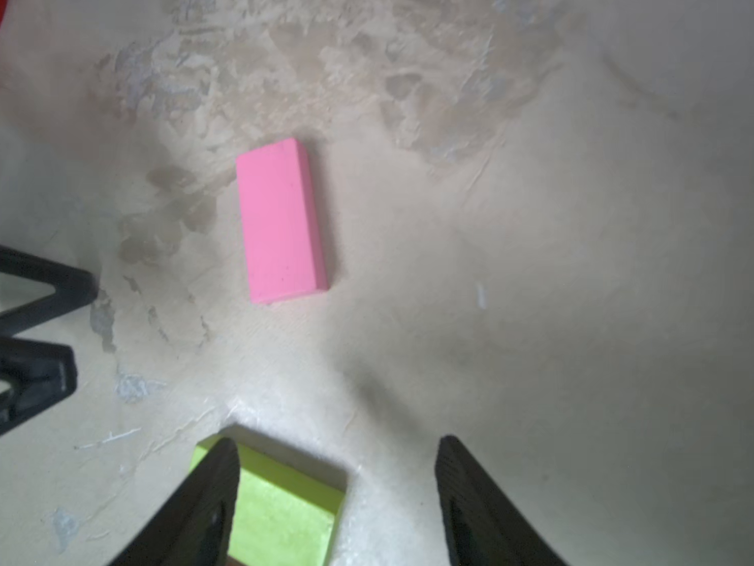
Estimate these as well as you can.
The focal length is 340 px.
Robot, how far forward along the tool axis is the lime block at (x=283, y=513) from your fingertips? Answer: 0.4in more.
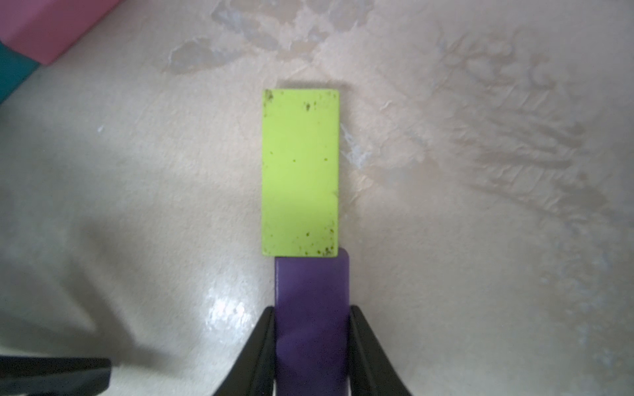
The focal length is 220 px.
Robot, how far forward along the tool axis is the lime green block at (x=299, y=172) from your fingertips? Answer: 0.7in more.
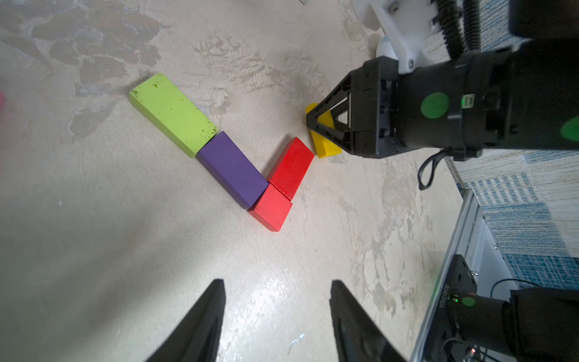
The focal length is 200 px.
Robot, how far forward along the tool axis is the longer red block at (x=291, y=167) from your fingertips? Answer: 5.0in more.
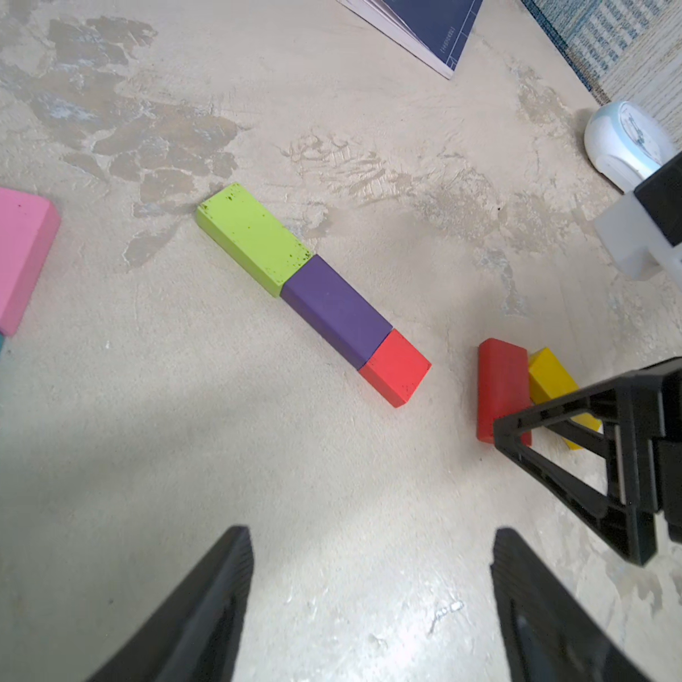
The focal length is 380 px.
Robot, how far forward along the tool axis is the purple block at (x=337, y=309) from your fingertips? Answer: 5.4in more.
